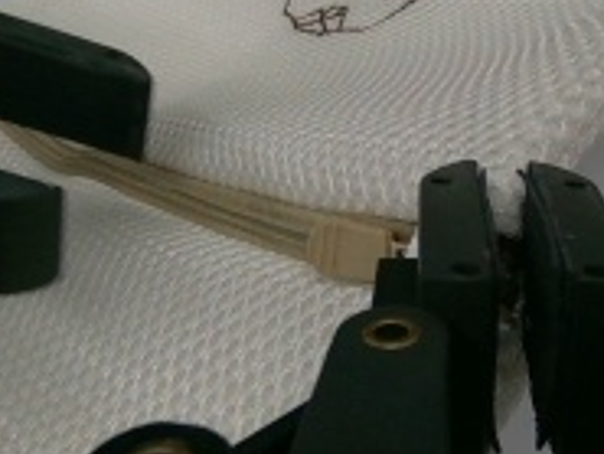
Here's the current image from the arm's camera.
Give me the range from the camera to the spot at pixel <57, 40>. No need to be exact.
About 175 mm.
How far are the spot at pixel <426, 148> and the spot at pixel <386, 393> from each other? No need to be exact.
About 71 mm.
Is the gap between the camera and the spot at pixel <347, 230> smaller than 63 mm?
No.
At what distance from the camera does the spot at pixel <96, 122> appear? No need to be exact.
About 176 mm.
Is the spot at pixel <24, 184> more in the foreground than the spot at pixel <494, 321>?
No.
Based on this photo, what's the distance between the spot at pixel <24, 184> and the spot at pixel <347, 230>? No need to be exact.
About 60 mm.
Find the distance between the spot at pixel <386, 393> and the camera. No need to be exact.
About 64 mm.
